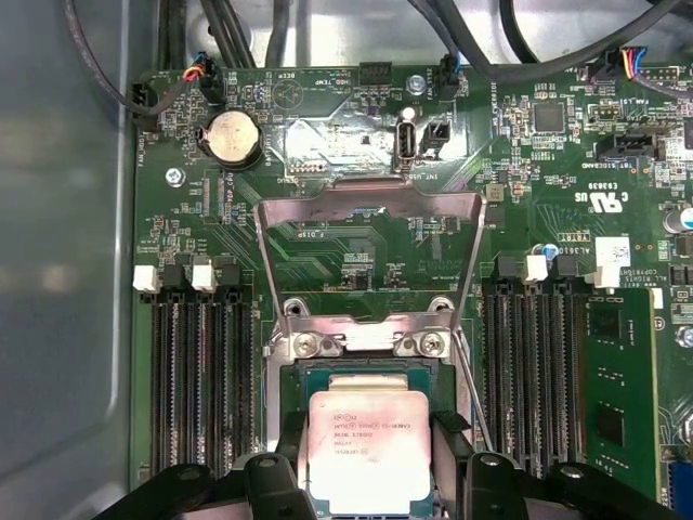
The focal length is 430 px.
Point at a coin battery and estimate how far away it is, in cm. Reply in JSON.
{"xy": [230, 140], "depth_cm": 16.2}
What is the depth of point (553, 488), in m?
0.11
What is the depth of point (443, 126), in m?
0.16
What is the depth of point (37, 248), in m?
0.12
